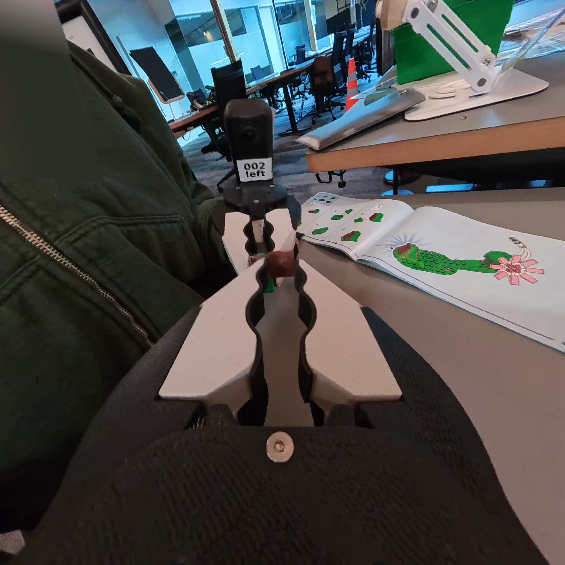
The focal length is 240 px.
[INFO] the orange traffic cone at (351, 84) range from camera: 2.40 meters.
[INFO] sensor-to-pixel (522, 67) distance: 0.40 meters.
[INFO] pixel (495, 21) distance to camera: 0.45 meters.
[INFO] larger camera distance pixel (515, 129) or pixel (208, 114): Pixel (208, 114).
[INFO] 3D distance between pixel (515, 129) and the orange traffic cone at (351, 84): 2.84 meters.
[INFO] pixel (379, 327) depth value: 0.09 meters.
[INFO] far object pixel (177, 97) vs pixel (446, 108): Pixel (177, 97).
